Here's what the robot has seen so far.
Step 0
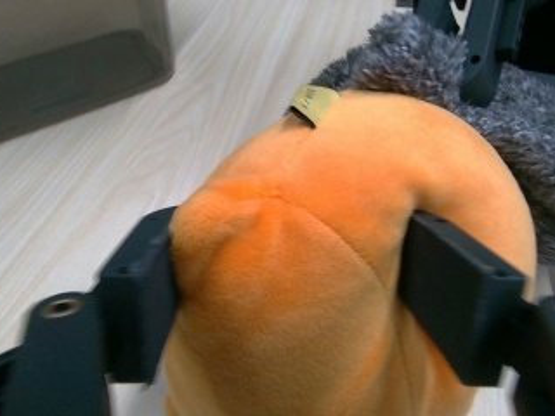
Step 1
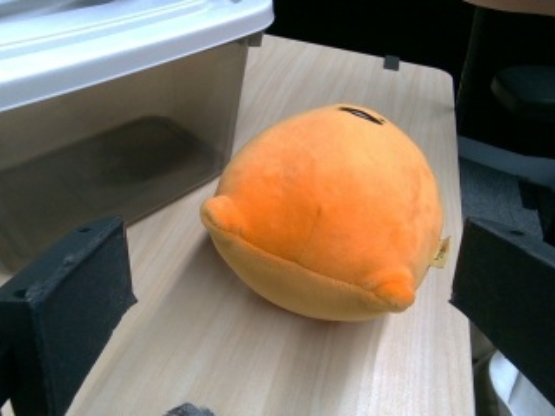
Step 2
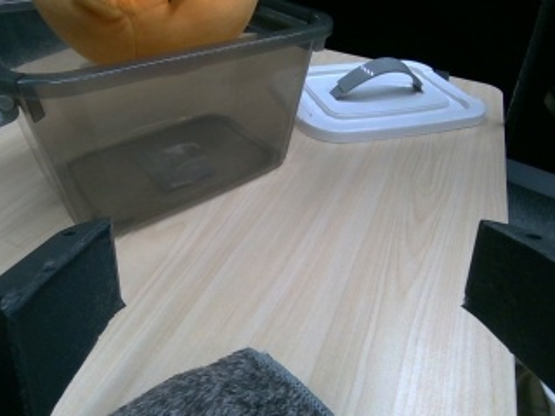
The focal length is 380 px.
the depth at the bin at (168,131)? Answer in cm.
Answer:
around 24.6 cm
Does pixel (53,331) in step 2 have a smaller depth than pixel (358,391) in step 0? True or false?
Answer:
true
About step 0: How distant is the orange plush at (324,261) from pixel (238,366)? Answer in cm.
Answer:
around 3.1 cm
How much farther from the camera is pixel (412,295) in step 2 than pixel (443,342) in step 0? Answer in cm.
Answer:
17.7 cm
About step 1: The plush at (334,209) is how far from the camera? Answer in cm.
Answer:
around 17.4 cm
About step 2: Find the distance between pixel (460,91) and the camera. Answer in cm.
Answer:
around 49.5 cm
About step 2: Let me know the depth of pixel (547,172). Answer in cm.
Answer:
around 142.5 cm
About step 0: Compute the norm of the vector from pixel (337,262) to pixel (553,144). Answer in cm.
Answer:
around 10.6 cm
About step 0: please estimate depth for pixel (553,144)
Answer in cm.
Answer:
around 13.8 cm
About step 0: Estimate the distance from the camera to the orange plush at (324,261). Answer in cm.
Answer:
around 8.5 cm
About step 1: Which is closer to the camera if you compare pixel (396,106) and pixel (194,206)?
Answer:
pixel (194,206)
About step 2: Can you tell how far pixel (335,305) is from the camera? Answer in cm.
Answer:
around 24.6 cm
